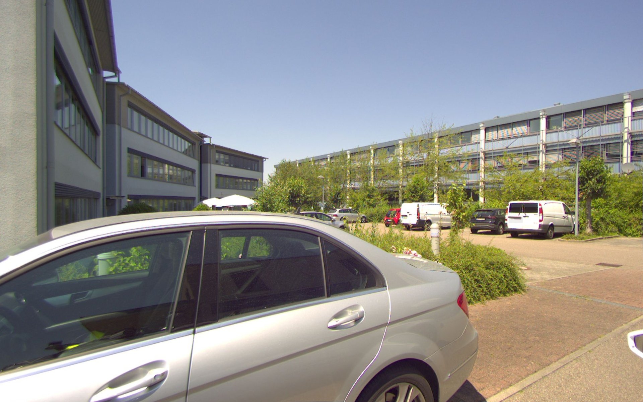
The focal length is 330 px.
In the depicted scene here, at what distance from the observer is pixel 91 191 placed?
14573 mm

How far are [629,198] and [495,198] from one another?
25.0ft

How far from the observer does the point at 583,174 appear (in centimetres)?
1640

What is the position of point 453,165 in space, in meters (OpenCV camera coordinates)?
(15.39, -4.31, 39.26)

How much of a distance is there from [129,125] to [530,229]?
87.3ft

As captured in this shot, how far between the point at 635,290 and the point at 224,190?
47.1 metres

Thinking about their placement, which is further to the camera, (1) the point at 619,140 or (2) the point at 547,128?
(2) the point at 547,128

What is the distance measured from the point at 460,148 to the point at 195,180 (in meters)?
32.2

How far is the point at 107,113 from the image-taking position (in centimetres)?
2148

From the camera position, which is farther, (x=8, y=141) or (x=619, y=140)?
(x=619, y=140)

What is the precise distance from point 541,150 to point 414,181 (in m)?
14.8

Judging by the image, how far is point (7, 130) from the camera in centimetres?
560

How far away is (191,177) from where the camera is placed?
1581 inches

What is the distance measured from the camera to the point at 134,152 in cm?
2491

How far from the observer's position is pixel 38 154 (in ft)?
20.1

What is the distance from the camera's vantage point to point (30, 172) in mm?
5783

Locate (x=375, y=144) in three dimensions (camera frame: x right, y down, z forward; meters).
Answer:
(6.89, -7.60, 44.19)

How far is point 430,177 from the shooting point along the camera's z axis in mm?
34261

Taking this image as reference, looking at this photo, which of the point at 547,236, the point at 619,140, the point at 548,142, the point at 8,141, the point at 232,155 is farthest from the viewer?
the point at 232,155

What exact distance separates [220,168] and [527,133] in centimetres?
3809

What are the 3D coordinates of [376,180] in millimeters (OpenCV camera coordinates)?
(6918, -2904, 43201)

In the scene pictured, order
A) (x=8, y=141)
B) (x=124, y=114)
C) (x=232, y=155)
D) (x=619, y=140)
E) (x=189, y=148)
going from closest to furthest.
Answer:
(x=8, y=141) → (x=124, y=114) → (x=619, y=140) → (x=189, y=148) → (x=232, y=155)

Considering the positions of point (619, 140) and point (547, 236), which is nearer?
point (547, 236)
